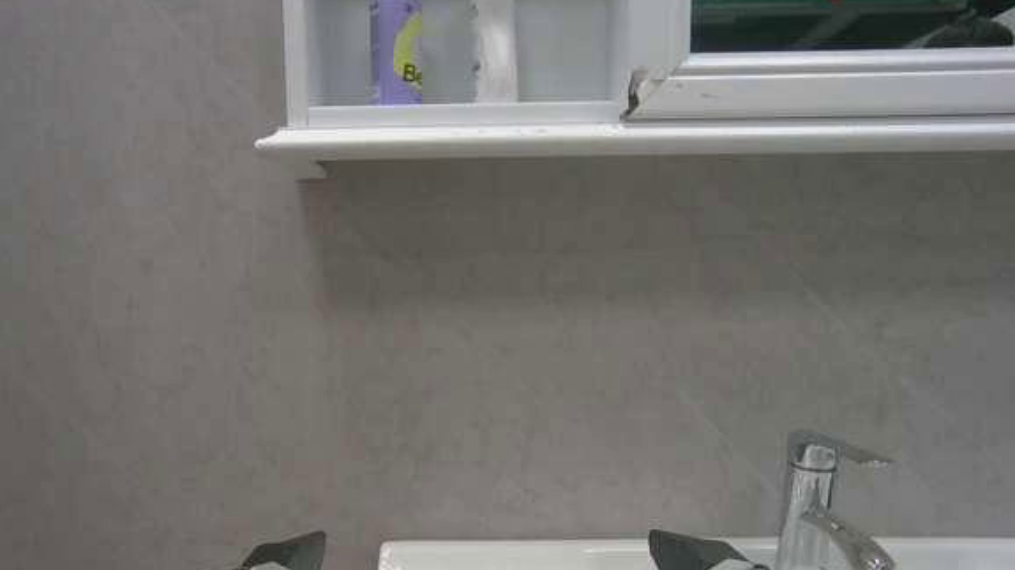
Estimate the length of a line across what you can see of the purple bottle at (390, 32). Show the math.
Actual size ≈ 4.1 cm
Edge pixels: (371, 32), (421, 32)
Apparent size = 421 - 371 = 50 px
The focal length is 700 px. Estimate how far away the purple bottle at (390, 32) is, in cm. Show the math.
Distance from the camera = focal length × actual size / apparent size = 700 × 4.1 / 50 = 57.4 cm
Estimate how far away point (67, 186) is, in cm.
69.4
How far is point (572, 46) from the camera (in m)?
0.656
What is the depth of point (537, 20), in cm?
65.3
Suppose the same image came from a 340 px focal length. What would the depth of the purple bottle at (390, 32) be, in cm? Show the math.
Distance from the camera = focal length × actual size / apparent size = 340 × 4.1 / 50 = 27.9 cm
